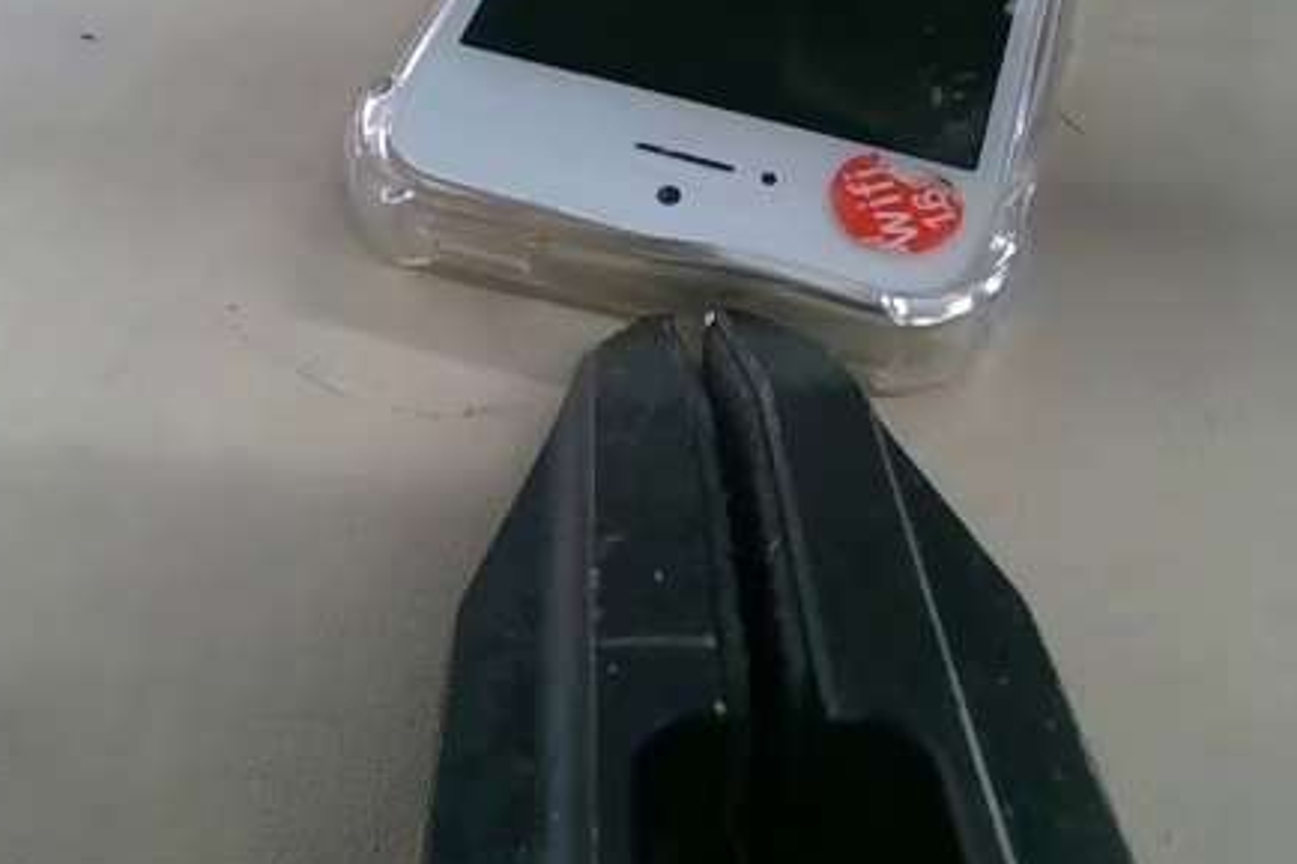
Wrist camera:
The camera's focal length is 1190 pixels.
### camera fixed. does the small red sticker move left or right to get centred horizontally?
left

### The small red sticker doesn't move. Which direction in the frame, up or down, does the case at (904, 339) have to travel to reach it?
up

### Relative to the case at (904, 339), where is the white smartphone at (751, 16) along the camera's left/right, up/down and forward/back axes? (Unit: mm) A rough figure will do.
10 mm left, 30 mm up, 17 mm forward

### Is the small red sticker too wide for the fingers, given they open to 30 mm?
nope

